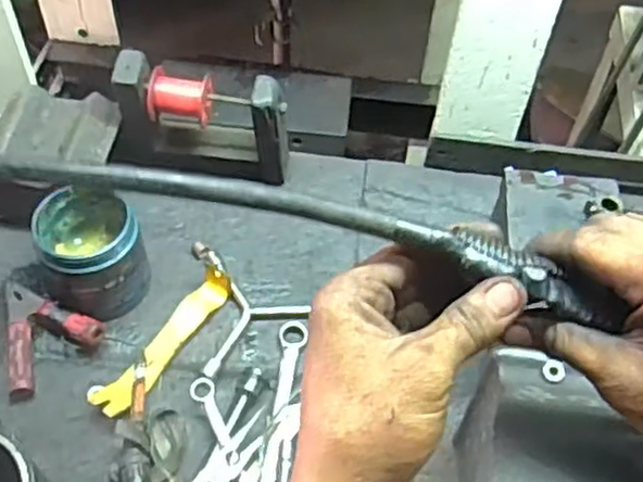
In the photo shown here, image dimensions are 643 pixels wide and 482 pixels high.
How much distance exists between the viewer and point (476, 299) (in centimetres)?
33.4

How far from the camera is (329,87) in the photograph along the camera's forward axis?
3.879 feet

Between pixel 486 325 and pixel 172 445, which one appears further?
pixel 172 445

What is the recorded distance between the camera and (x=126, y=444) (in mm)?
631

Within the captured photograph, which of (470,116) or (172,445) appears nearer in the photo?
(172,445)

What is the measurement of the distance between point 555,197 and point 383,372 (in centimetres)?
38.6

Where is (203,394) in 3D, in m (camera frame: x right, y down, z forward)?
(-0.104, 0.136, 0.656)

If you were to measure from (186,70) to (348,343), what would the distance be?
0.969m

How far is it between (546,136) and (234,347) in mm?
1347

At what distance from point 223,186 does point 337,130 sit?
80.7 cm

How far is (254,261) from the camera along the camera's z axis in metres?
0.768

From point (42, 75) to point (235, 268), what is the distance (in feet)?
2.571

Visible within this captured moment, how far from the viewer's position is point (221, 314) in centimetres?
72.6

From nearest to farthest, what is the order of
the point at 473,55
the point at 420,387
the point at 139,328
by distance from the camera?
1. the point at 420,387
2. the point at 139,328
3. the point at 473,55

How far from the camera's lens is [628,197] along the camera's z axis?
0.851 m

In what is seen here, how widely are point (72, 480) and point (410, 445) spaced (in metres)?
0.435

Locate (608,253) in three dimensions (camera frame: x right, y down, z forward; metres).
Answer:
(0.127, 0.006, 0.326)

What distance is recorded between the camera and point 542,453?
0.395 m

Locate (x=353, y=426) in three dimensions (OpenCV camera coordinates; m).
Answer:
(0.013, 0.076, 0.304)

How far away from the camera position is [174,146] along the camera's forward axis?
2.697 feet

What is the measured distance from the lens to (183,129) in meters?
0.815

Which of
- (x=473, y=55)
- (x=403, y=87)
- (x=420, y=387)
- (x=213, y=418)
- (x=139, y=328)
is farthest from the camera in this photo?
(x=403, y=87)
